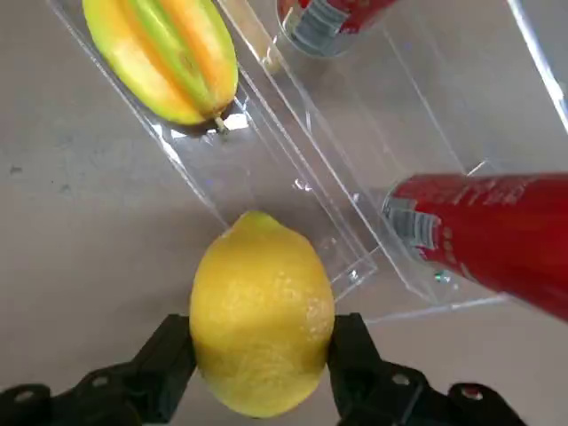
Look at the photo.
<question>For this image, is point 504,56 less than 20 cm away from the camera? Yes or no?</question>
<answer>No.</answer>
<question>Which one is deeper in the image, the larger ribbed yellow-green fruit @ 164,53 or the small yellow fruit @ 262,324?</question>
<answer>larger ribbed yellow-green fruit</answer>
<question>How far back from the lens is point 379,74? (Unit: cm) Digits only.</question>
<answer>28.0</answer>
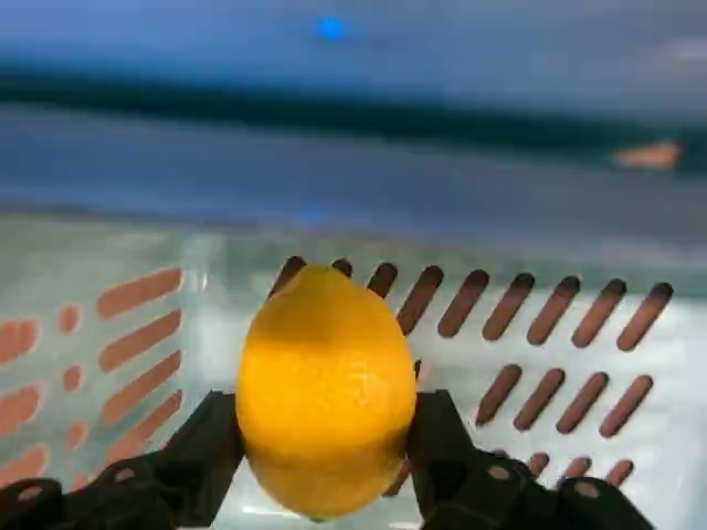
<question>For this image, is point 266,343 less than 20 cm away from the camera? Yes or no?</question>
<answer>Yes.</answer>
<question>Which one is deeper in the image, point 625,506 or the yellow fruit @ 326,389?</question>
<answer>yellow fruit @ 326,389</answer>
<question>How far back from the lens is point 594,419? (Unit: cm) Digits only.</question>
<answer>21.5</answer>
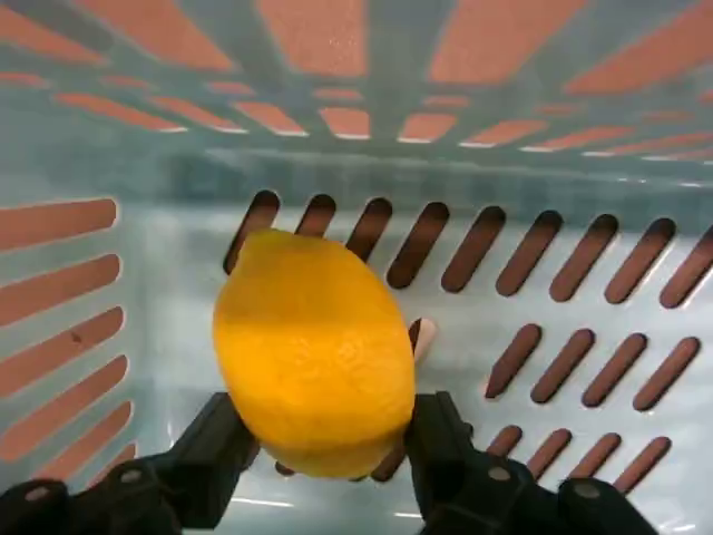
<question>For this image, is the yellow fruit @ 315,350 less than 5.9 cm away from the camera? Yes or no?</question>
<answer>No.</answer>
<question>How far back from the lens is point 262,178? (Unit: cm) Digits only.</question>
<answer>16.4</answer>
